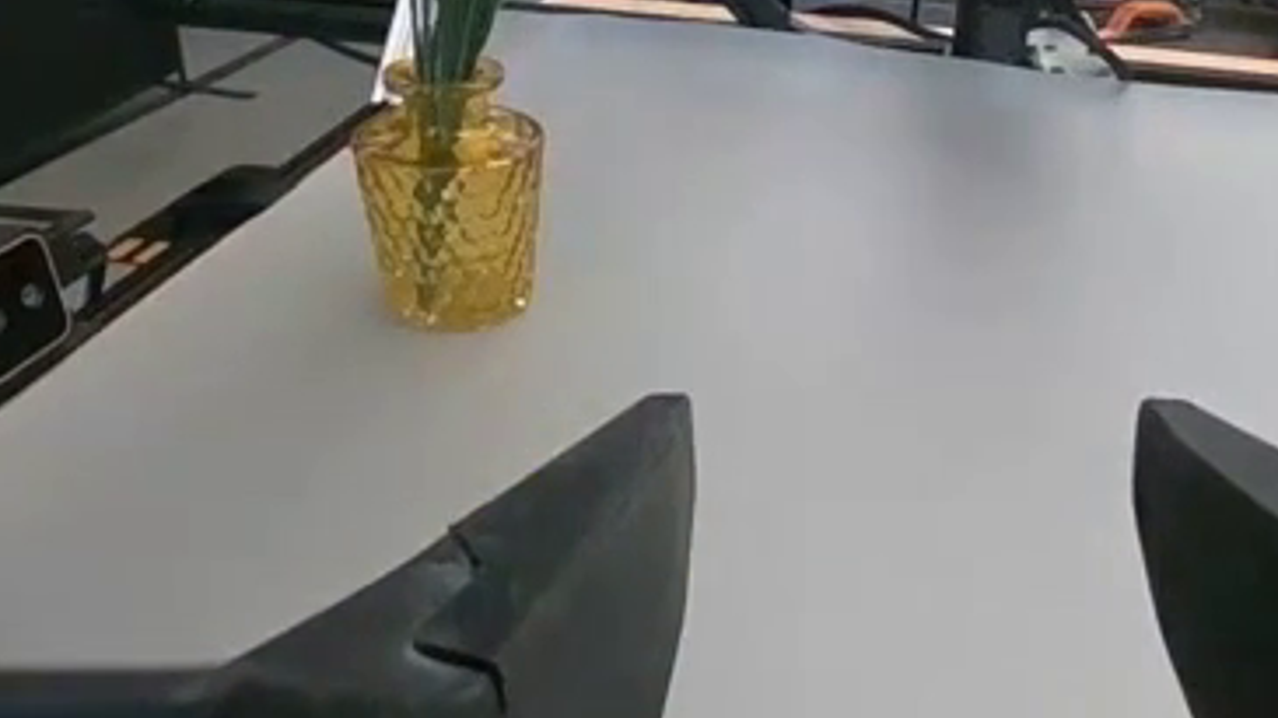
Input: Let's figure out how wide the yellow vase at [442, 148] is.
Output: roughly 7 centimetres
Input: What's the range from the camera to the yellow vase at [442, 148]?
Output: Looks like 43 centimetres.
